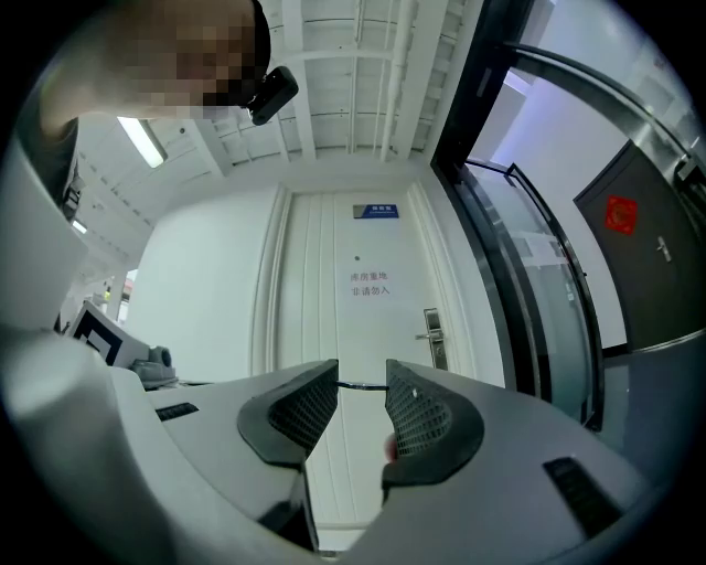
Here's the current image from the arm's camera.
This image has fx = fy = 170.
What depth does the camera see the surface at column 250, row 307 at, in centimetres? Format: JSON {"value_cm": 68.0}
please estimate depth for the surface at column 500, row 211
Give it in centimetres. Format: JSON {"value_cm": 78.9}
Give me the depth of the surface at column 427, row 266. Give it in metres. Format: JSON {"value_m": 0.834}
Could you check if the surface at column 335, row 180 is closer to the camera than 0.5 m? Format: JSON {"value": false}
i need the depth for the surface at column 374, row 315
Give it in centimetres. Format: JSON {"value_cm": 73.3}
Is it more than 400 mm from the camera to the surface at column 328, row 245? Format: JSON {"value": true}
